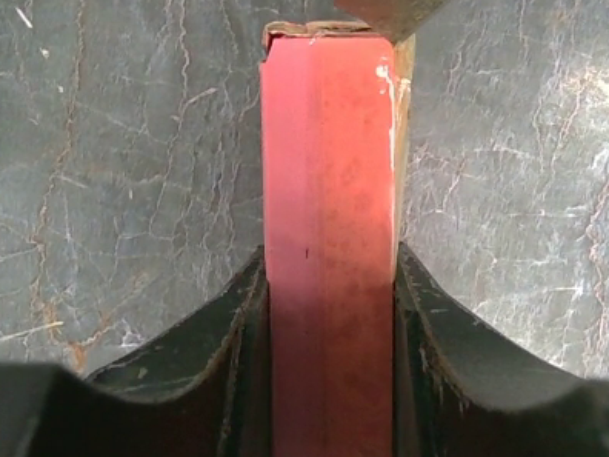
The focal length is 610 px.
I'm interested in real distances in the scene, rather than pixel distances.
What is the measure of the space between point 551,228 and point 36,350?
179 mm

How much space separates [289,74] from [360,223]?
31mm

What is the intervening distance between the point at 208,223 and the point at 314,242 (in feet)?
0.301

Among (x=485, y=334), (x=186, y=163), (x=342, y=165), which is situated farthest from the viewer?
(x=186, y=163)

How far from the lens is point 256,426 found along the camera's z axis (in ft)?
0.290

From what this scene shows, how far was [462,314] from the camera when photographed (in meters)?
0.100

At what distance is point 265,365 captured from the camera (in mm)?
96

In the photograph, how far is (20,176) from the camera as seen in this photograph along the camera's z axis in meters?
0.207

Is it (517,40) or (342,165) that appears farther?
(517,40)

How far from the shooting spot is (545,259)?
0.617ft

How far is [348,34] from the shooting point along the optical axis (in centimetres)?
10.9

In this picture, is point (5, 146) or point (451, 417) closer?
point (451, 417)

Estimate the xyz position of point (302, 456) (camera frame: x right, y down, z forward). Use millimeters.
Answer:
(0, 45, 124)

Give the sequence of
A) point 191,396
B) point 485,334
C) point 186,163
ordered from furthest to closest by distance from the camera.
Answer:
point 186,163 → point 485,334 → point 191,396

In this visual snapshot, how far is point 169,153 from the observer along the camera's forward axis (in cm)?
19.8

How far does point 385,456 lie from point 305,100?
0.072m

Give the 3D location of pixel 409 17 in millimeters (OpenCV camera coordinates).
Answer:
(18, -36, 99)

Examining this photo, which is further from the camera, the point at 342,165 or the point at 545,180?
the point at 545,180

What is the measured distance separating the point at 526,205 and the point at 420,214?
3.3cm

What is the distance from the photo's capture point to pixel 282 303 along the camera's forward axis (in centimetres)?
11.8

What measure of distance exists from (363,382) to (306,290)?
2.2cm

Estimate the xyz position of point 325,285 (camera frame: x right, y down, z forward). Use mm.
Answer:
(4, 11, 117)

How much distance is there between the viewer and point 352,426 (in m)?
0.122
